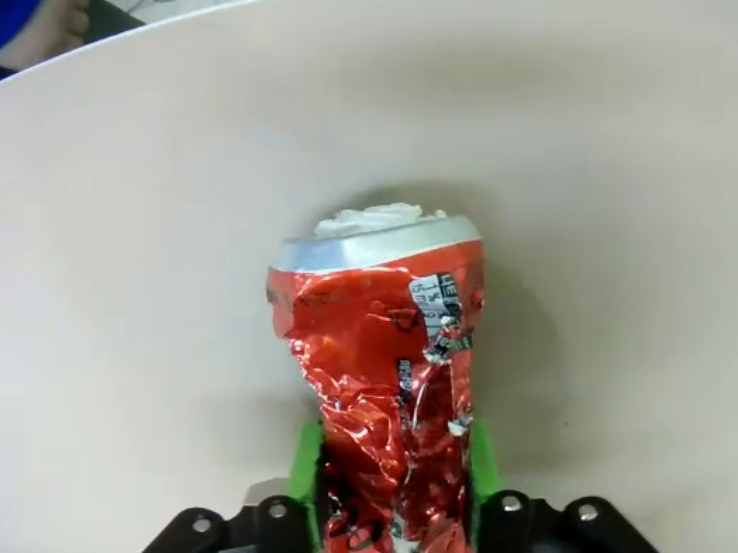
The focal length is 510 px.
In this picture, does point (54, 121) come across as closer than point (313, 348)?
No

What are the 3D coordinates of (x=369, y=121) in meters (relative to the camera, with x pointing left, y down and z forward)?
(0.000, -0.045, 0.143)

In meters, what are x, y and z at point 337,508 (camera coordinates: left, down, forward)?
(0.009, 0.063, 0.127)

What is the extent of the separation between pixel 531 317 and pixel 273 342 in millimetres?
81

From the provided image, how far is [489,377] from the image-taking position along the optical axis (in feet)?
0.505

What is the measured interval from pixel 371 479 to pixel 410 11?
130 mm

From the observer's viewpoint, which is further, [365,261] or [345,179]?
[345,179]

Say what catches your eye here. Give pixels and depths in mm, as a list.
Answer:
- crushed red can (385, 422): 113 mm

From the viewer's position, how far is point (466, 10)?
134mm

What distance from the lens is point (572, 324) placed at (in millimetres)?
148

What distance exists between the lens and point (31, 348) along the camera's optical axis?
0.168 metres

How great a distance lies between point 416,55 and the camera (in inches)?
5.44

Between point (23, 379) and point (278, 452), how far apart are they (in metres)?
0.112

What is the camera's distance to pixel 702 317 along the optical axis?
14.3 centimetres

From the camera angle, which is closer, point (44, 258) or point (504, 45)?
point (504, 45)

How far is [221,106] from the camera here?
14.5cm

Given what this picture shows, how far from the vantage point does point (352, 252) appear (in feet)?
0.353

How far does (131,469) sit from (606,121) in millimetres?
207
